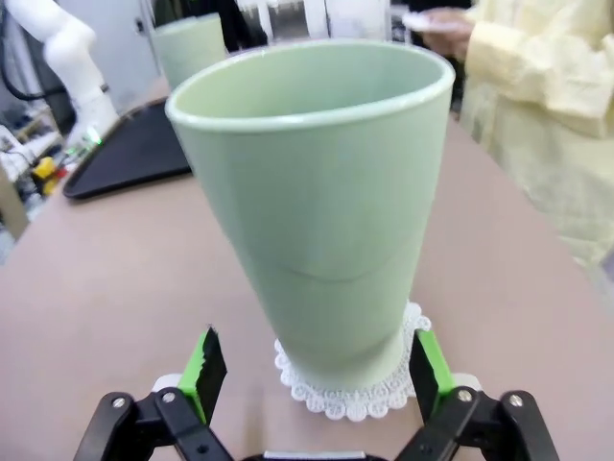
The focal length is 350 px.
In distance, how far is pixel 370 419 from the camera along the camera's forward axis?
169 mm

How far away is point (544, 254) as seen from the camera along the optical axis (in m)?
0.230

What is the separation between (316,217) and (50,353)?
27.3 centimetres

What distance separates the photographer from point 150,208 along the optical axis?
34.8 centimetres

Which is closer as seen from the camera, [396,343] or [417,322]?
[396,343]

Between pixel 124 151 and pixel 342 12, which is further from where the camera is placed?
pixel 342 12

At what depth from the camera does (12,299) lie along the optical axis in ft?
0.897

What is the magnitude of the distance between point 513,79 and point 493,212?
0.223m

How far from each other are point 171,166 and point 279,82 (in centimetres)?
31.4

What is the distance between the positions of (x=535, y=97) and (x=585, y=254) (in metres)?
0.290

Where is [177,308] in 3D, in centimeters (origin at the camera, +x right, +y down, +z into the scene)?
(-9.8, 5.0, 24.3)

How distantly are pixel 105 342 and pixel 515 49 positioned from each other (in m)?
0.529

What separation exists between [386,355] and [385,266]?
0.252 ft

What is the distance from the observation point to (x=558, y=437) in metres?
0.135

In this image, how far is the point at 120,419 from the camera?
0.080 metres

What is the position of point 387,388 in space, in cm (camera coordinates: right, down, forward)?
(4.3, 8.2, 18.0)

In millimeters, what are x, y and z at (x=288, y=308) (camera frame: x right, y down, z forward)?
(-8, 25, 126)

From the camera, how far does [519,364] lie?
17.4 cm

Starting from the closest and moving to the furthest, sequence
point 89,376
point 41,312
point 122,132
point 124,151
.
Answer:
point 89,376 < point 41,312 < point 124,151 < point 122,132

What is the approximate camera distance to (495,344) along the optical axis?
7.37 inches

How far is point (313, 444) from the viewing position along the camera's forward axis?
163 mm

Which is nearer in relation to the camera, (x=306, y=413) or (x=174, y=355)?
(x=306, y=413)

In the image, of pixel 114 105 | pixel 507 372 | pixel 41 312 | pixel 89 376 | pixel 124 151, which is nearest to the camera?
pixel 507 372
